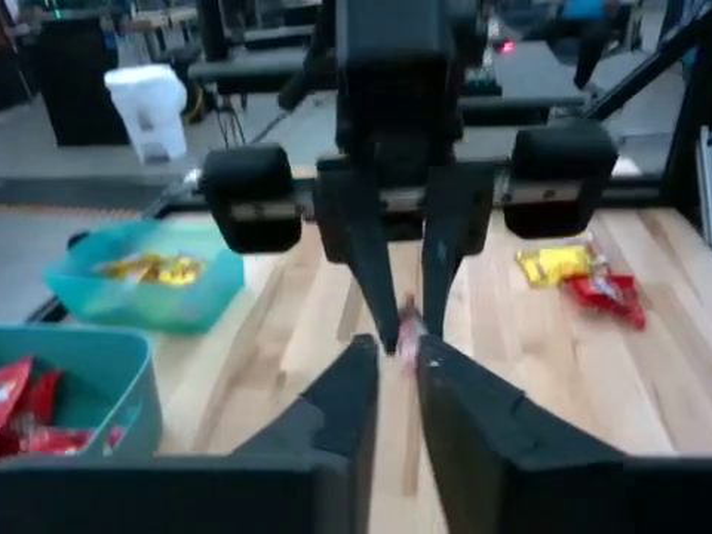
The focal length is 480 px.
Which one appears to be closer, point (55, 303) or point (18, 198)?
point (55, 303)

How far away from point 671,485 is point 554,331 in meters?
0.451

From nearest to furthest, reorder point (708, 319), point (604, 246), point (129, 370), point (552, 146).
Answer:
point (552, 146)
point (129, 370)
point (708, 319)
point (604, 246)

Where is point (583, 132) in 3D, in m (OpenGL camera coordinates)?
(0.099, 0.058, -0.209)

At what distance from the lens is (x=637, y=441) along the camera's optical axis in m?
0.345

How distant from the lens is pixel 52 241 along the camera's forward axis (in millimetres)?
2653

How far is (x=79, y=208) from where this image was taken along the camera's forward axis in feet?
9.836

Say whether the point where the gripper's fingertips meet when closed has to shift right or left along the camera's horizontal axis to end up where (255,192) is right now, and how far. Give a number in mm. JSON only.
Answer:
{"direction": "left", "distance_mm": 57}

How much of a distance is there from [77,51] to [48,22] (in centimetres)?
25.5

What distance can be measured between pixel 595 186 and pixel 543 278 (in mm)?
313

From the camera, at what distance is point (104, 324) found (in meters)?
0.511

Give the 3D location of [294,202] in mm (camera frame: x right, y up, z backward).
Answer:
(-30, 32, -236)

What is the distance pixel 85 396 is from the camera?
40.7cm

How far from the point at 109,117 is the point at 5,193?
3.216ft

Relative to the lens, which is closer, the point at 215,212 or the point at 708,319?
the point at 215,212

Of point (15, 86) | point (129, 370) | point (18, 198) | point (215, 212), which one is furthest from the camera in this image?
point (15, 86)

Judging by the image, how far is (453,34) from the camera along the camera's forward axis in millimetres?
188

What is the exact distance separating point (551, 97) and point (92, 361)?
2.818ft

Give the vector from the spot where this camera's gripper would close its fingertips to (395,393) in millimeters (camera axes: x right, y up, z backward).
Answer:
(23, -87, -295)

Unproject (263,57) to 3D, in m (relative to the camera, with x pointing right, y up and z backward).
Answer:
(-0.202, 0.457, -1.046)

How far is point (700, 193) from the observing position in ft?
1.875

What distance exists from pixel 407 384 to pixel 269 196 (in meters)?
0.241

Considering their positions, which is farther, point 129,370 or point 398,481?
point 129,370

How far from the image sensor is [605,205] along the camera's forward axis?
64.4 cm

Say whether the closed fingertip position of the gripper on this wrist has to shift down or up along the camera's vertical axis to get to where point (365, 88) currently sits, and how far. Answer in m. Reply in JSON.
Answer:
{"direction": "up", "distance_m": 0.095}

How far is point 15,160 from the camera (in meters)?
3.857

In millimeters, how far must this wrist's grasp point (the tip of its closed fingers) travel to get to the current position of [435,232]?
106
